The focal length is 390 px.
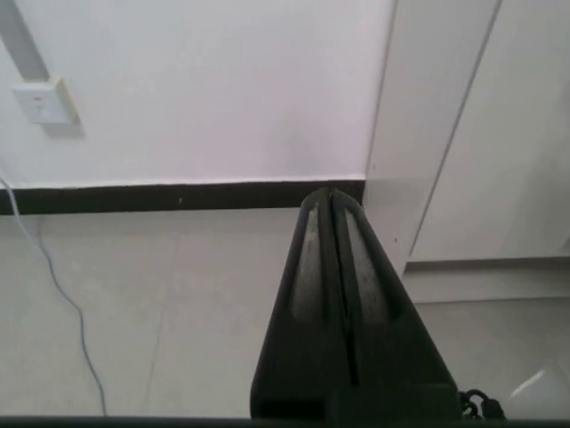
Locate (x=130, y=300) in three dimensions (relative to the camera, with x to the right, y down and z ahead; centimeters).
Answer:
(-23.5, 13.1, 59.2)

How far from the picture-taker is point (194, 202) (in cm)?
68.7

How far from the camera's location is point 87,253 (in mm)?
642

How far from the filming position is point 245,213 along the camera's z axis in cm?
70.7

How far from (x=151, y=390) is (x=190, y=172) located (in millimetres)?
335

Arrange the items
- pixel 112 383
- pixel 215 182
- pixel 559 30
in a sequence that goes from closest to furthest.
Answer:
1. pixel 559 30
2. pixel 112 383
3. pixel 215 182

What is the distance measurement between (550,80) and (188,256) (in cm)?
53.9

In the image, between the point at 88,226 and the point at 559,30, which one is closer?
the point at 559,30

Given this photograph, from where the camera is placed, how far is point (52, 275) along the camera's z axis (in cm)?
61.6

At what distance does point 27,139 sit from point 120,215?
18.0 cm

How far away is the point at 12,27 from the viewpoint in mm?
489

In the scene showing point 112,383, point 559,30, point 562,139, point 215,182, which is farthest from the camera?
point 215,182

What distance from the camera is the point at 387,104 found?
0.54m

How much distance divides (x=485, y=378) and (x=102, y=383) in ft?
1.72

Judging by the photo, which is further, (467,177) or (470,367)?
(470,367)

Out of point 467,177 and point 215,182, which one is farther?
point 215,182

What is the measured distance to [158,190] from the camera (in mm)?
668

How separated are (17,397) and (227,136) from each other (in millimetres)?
453

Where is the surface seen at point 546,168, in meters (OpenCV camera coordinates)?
(0.291, -0.051, 0.418)

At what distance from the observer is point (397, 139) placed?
511mm

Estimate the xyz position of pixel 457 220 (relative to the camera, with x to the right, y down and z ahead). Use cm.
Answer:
(21.3, 0.8, 46.8)

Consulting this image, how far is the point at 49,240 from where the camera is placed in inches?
25.86

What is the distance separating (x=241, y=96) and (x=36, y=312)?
43.8 cm
